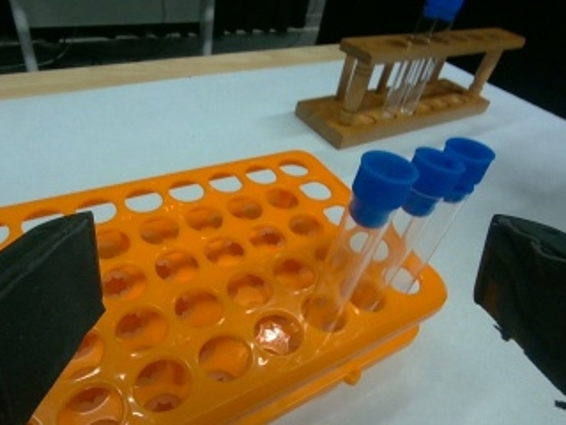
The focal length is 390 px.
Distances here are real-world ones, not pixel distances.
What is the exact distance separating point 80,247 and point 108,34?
2.272 meters

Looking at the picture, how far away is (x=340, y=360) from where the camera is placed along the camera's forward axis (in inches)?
5.89

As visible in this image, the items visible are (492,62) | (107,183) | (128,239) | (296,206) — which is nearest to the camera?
(128,239)

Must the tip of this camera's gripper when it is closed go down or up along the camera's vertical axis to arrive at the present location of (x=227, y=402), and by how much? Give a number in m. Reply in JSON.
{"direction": "down", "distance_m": 0.054}

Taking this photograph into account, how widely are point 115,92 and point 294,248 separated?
0.896 feet

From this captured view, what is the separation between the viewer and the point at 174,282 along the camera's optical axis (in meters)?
0.152

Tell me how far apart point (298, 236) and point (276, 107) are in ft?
0.773

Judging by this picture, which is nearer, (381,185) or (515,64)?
(381,185)

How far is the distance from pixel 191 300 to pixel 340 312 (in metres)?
0.059

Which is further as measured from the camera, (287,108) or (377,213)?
(287,108)

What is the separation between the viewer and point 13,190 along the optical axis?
9.33 inches

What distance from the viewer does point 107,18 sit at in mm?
1510

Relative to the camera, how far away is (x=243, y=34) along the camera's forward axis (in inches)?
95.35

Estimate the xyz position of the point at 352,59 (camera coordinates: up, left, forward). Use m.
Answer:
(0.140, -0.063, 0.358)

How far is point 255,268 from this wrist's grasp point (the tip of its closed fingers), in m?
0.056

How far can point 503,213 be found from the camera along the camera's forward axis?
32.5cm

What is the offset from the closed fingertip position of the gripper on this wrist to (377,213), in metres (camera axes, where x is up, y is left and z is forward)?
(0.007, -0.027, 0.001)

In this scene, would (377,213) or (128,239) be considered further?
(128,239)

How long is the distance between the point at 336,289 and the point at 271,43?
2508mm

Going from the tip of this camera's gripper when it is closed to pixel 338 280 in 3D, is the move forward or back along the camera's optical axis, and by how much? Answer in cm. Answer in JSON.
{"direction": "forward", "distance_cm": 2.5}

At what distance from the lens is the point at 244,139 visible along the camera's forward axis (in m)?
0.336

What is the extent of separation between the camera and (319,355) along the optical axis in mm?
143

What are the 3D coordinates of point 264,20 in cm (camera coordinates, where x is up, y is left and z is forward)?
(122.9, 12.2, 245.3)

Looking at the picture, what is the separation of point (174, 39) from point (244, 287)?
7.523ft

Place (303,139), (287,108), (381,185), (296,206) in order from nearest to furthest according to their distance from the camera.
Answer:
(381,185) → (296,206) → (303,139) → (287,108)

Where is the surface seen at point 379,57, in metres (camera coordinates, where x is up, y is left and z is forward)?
(0.119, -0.074, 0.303)

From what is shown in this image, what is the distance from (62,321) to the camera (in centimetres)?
6.9
